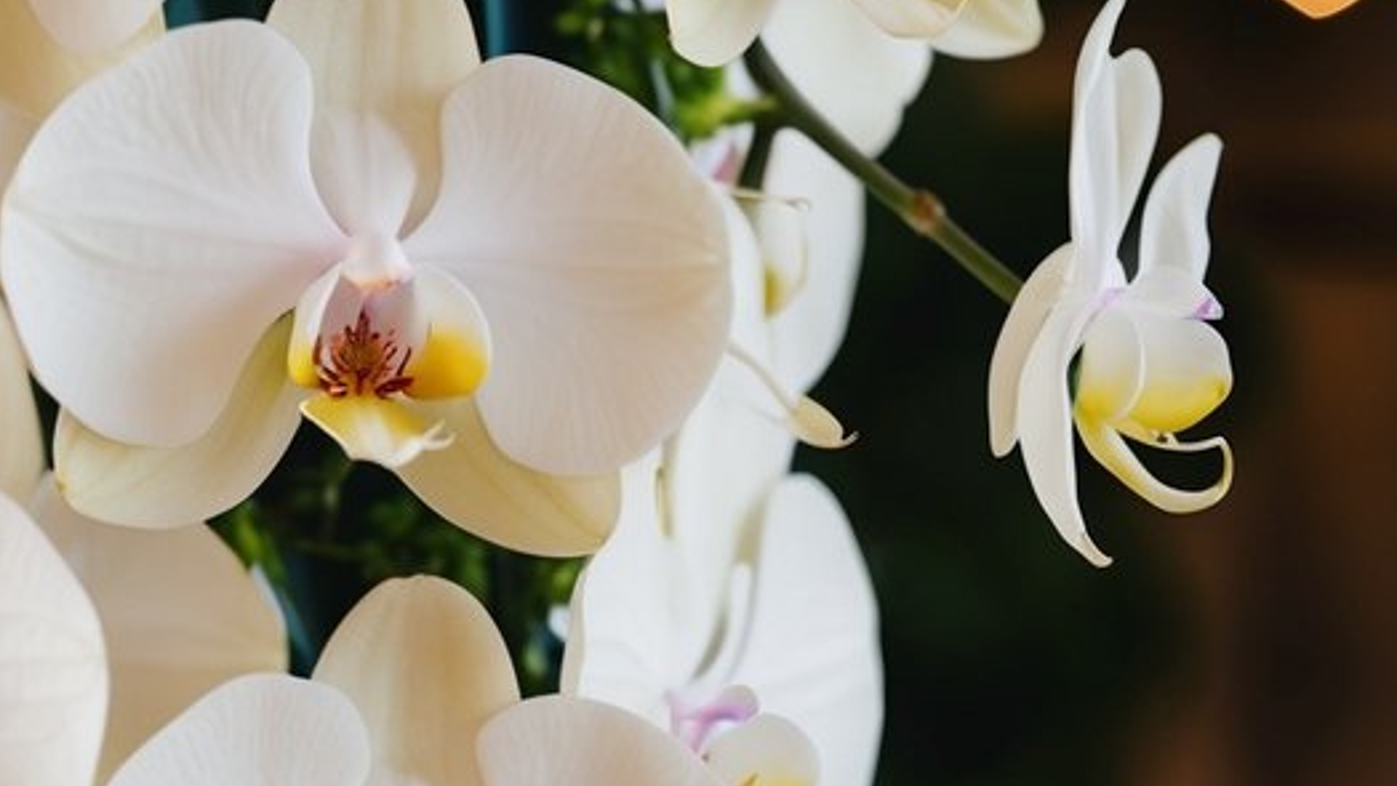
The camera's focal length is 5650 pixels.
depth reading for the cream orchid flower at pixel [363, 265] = 784mm.
